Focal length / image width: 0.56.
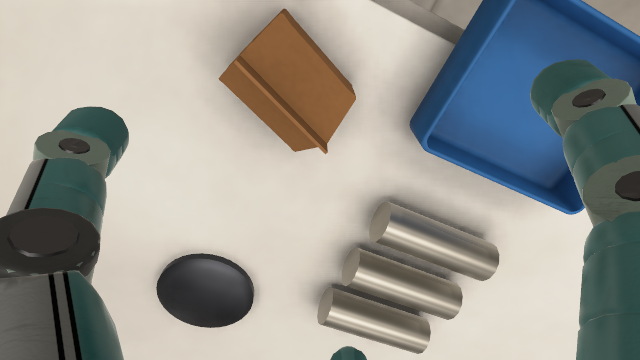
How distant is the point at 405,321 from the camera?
39.9cm

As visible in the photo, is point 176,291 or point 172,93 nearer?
point 172,93

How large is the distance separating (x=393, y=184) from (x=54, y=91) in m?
0.299

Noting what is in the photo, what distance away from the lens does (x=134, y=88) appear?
0.297 meters

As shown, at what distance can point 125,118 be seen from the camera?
0.309m

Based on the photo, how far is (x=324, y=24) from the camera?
0.908 ft

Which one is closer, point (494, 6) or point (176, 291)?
point (494, 6)

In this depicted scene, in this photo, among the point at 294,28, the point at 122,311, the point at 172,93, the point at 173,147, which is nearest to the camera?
the point at 294,28

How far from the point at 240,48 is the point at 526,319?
1.437 ft

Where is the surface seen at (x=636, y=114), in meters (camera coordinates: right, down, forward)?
(0.067, -0.014, 0.078)

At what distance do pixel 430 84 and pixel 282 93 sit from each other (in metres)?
0.135

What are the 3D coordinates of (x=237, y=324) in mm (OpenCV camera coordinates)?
(-98, 171, 434)

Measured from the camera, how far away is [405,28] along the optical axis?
0.916ft

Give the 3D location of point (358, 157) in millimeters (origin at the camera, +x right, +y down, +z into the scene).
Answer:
(35, -20, 331)

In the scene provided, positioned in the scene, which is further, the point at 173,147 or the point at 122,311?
the point at 122,311

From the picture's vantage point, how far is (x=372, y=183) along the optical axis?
1.129ft

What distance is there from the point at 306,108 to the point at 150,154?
0.167 m

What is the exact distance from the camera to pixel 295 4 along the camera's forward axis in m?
0.270

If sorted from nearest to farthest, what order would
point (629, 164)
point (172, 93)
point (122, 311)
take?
point (629, 164) → point (172, 93) → point (122, 311)

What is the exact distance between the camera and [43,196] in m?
0.075

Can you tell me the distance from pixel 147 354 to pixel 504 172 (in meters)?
0.459

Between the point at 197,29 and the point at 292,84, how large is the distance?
0.099 m

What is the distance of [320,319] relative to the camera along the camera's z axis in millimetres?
390
